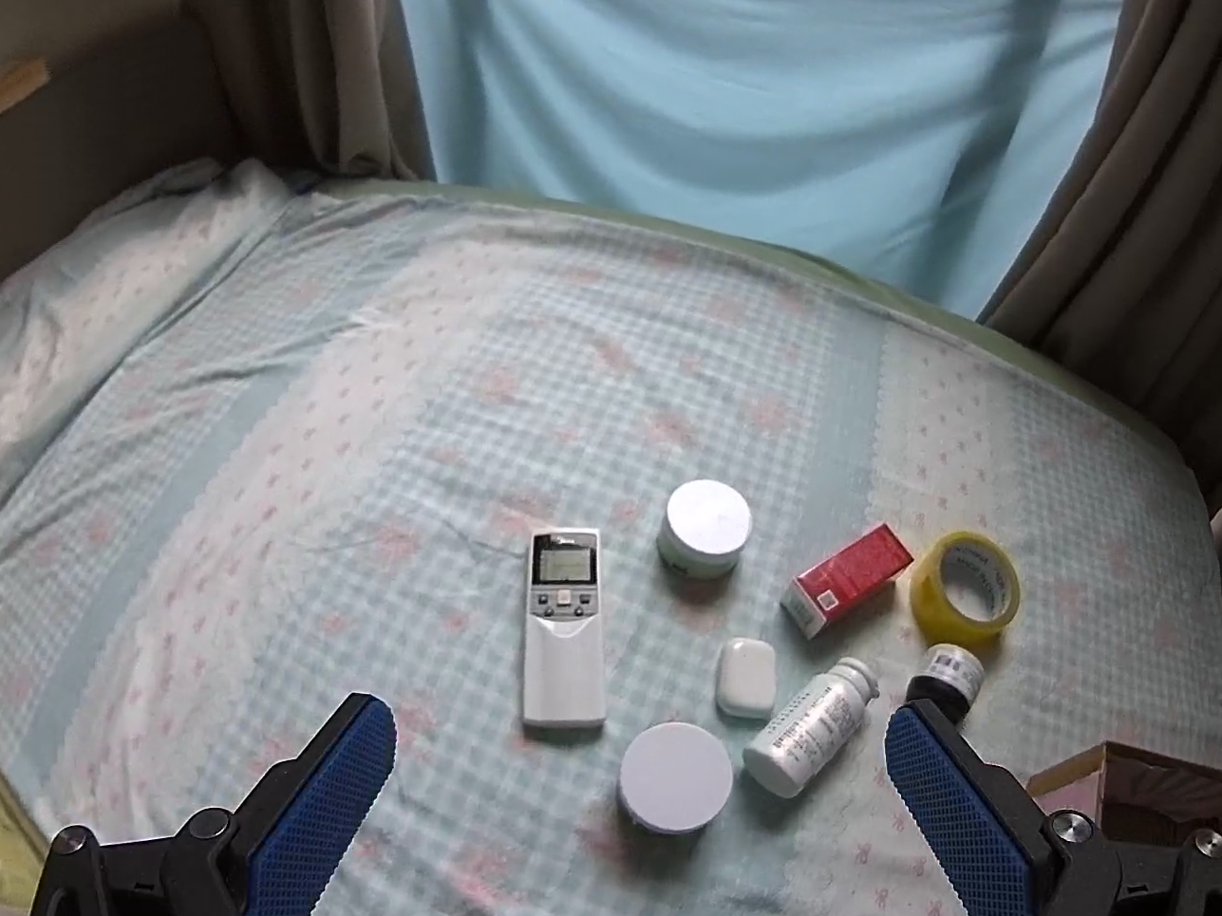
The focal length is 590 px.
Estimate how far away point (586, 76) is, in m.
0.792
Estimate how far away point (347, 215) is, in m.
0.713
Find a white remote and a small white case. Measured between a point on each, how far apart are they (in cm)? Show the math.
White remote: pixel (563, 626), depth ≈ 41.4 cm
Small white case: pixel (745, 677), depth ≈ 40.7 cm
Gap in the image plane ≈ 13.5 cm
Depth gap = 41.4 - 40.7 = 0.7 cm
Straight-line distance = √(gap in the image plane² + depth gap²) = √(13.5² + 0.7²) = 13.5 cm
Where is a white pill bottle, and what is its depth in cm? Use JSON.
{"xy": [810, 726], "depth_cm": 36.1}
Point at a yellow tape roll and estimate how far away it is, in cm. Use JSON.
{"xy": [967, 588], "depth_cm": 47.6}
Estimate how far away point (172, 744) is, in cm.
33.1
